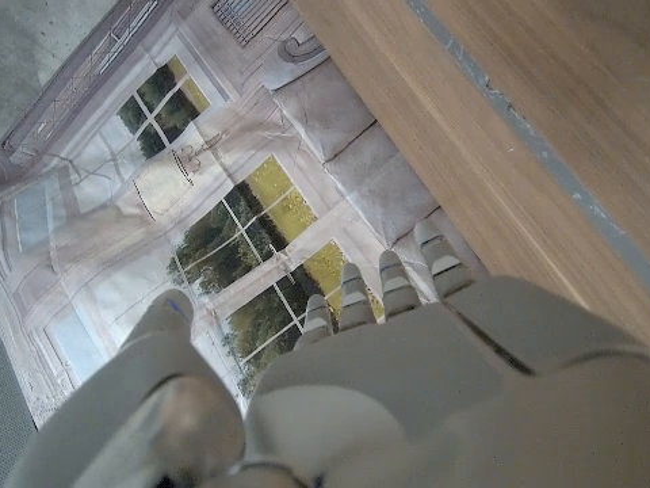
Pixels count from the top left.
Tell me how far into the scene the spot at column 274, row 105 sits, measured from the camera. (Unit: millimetres) Leave out the unit. 606
Estimate the true distance between the spot at column 15, row 71 and the spot at column 492, row 246. (Unit: millimetres) Leave out the unit. 1161
Distance of the spot at column 205, row 23 from the lens, in millimetres? Leave out the unit. 658
I'd like to know which is nearer the camera: the spot at column 320, row 175 or the spot at column 15, row 71. spot at column 320, row 175
